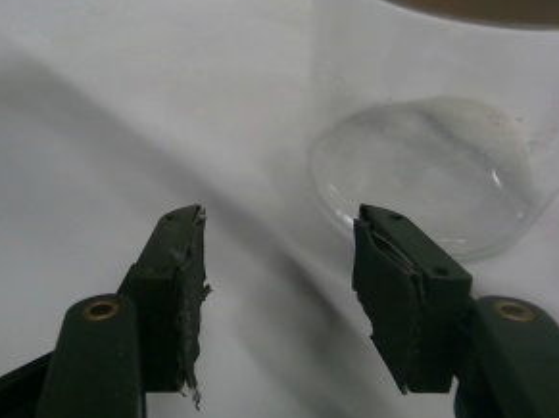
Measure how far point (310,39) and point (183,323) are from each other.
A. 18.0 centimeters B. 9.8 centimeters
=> A
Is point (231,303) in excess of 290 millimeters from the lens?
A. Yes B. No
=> B
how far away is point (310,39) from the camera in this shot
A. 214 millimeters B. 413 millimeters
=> A
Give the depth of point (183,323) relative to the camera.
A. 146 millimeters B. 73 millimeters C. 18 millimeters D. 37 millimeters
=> B
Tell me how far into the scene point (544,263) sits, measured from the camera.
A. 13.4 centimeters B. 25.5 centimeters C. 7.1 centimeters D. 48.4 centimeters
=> A
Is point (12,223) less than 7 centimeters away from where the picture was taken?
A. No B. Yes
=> A
